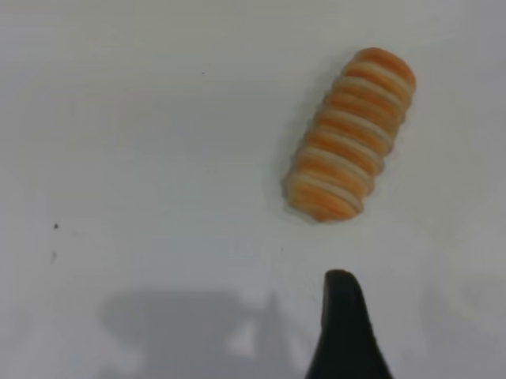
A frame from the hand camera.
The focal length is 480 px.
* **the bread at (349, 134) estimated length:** 120 mm
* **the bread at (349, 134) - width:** 57 mm
